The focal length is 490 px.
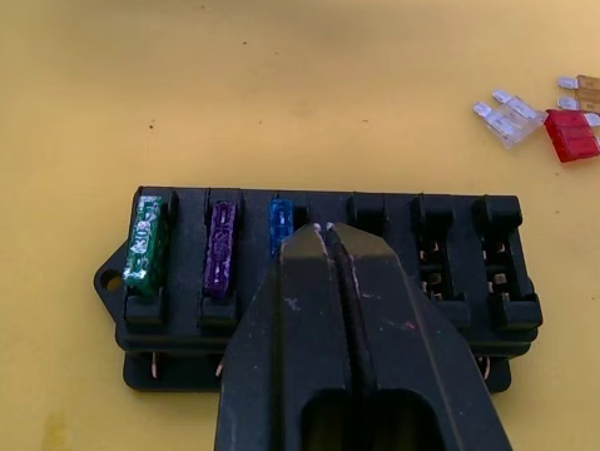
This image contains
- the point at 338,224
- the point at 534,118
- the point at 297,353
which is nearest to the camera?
the point at 297,353

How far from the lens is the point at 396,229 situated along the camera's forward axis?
13.5 centimetres

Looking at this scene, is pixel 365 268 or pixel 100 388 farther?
pixel 100 388

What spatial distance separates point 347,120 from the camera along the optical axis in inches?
6.54

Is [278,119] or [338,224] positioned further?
[278,119]

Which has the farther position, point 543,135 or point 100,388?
point 543,135

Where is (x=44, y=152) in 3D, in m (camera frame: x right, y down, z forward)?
(-0.078, -0.022, 0.146)

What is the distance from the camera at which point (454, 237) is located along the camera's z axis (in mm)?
133

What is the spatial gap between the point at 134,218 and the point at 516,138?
5.06 inches

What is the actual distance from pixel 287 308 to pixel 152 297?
58 millimetres

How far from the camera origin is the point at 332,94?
6.71 inches

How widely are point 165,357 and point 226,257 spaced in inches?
1.15

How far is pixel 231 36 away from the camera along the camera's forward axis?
0.578ft

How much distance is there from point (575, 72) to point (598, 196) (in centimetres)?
5.5

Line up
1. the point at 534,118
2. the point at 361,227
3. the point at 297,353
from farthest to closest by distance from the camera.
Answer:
the point at 534,118 → the point at 361,227 → the point at 297,353

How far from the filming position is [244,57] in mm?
173

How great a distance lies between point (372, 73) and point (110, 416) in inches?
5.40

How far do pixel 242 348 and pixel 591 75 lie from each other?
18.8 cm

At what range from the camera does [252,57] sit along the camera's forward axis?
0.173m

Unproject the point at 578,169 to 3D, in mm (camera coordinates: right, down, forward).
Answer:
(96, -19, 170)

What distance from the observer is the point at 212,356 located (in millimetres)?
123

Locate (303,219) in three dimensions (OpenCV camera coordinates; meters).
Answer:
(0.001, -0.002, 0.132)

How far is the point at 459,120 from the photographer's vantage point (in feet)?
0.565
